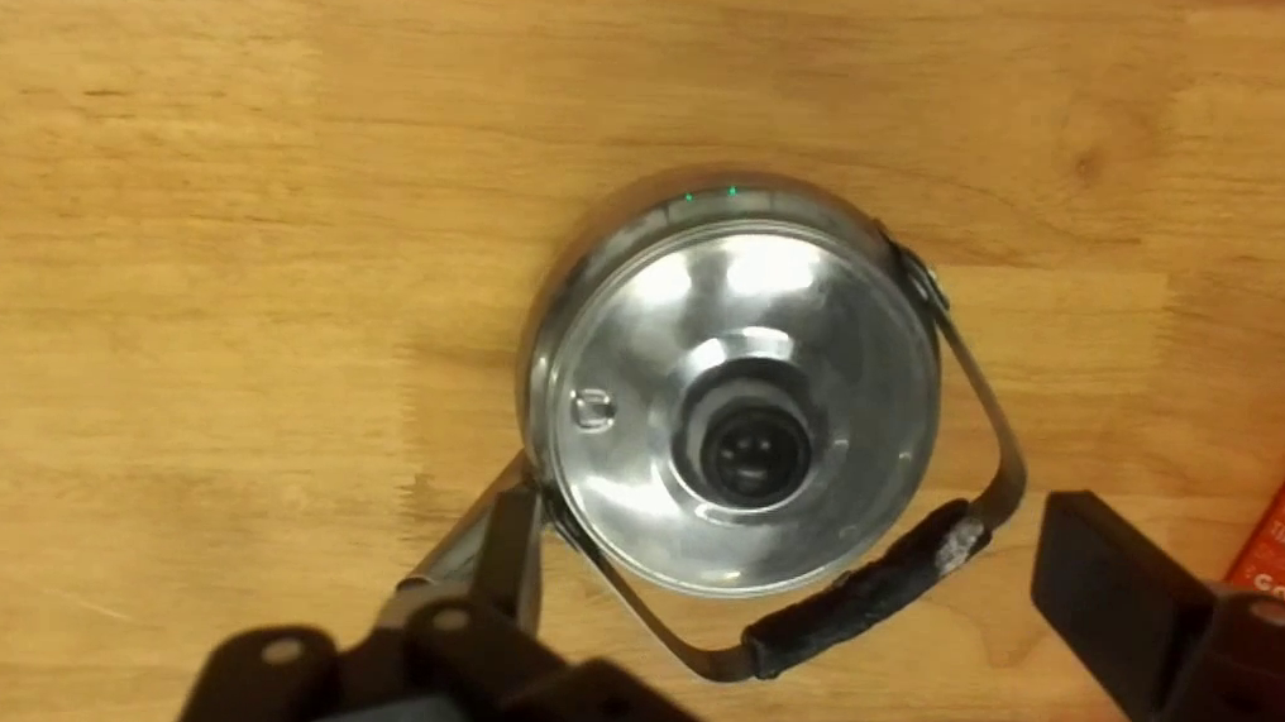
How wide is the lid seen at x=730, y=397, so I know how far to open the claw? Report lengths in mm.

Around 95 mm across.

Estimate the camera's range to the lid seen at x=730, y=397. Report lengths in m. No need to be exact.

It's 0.21 m away.

